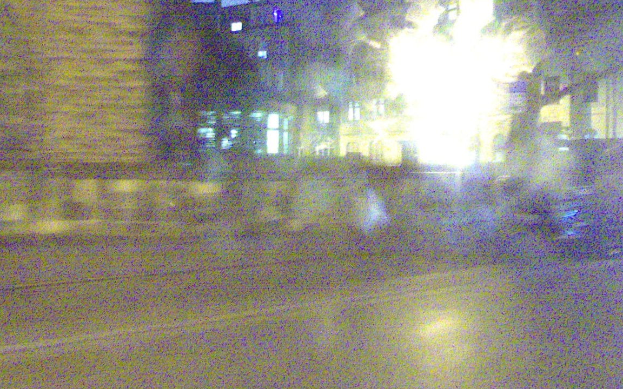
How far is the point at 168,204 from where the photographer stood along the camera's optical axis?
8.94 meters

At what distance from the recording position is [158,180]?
885 cm

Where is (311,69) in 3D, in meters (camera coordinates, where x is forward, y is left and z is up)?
(58.87, 0.08, 13.44)

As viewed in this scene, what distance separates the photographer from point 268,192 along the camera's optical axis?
384 inches

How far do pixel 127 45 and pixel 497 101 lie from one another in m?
8.69

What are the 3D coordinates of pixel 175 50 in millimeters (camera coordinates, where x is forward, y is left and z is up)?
(16706, 4428, 4491)

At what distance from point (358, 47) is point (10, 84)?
47.1 metres

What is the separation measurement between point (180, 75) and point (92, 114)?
4.50m

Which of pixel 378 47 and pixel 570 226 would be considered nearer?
pixel 570 226

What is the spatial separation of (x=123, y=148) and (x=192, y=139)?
4073 mm

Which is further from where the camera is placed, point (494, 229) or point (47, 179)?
point (494, 229)

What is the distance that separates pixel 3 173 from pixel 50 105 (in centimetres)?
356

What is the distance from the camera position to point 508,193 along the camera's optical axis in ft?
30.0

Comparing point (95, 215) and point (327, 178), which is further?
point (327, 178)

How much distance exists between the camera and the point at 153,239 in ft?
28.6

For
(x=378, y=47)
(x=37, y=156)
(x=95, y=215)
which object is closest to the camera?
(x=95, y=215)

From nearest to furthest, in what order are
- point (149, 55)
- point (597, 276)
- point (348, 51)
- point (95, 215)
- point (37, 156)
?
point (597, 276)
point (95, 215)
point (37, 156)
point (149, 55)
point (348, 51)

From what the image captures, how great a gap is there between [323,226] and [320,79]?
164ft

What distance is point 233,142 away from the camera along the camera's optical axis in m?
16.4

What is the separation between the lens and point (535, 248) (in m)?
8.88

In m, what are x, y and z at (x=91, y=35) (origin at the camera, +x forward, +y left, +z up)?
(11.57, 5.04, 3.49)

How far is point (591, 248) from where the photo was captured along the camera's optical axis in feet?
28.5

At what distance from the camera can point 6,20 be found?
32.4 ft
